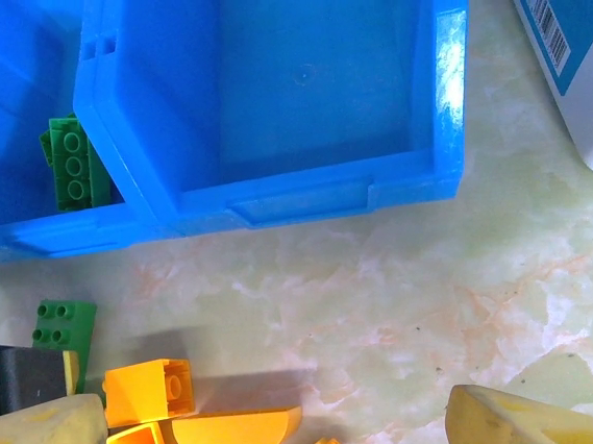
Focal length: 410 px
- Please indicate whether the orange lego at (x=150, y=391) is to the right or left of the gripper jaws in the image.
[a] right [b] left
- b
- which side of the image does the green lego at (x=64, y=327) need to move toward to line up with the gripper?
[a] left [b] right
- b
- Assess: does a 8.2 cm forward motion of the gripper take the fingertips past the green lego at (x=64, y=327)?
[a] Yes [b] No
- b
